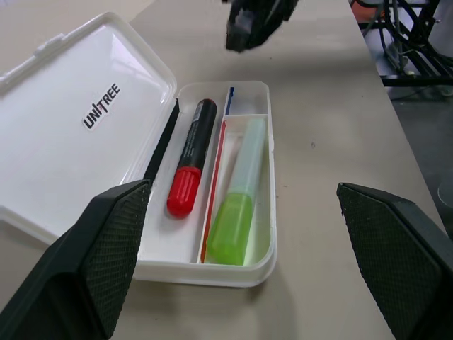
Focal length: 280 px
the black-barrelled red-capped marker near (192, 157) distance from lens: 8 in
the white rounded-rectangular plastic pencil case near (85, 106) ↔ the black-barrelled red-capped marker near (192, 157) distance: 3 in
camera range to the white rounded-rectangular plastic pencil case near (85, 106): 7 in
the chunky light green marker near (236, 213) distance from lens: 6 in
